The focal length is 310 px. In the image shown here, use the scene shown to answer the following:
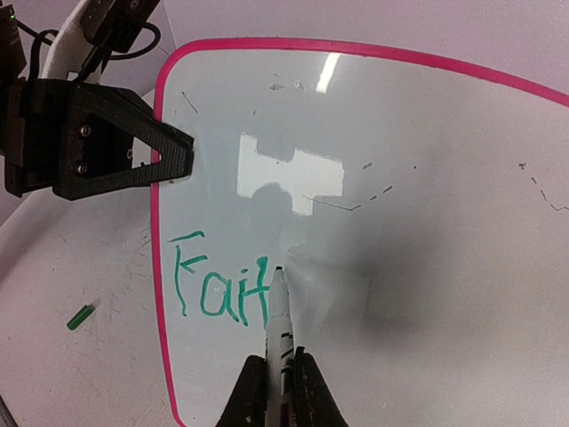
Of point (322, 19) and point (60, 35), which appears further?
point (322, 19)

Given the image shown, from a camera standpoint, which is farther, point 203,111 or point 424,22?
point 424,22

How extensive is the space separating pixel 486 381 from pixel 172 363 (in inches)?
8.26

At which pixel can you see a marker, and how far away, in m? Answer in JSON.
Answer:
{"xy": [281, 316], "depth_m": 0.107}

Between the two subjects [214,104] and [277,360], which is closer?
[277,360]

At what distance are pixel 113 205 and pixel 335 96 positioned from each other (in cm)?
43.1

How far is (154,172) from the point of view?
0.486 ft

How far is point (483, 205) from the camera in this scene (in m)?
0.12

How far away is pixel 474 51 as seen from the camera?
13.66 inches

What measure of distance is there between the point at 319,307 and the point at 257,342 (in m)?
0.04

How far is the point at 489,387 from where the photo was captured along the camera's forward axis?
0.14 m

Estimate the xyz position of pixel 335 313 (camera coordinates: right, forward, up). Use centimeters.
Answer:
(3.0, 15.1, -5.1)

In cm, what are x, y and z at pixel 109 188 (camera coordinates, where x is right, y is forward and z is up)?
(-9.1, 15.0, 1.4)

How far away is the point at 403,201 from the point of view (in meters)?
0.13

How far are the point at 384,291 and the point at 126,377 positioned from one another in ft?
0.97

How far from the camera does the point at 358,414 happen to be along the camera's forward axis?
165 millimetres

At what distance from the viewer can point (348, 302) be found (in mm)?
147

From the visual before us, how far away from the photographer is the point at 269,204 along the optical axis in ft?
0.47
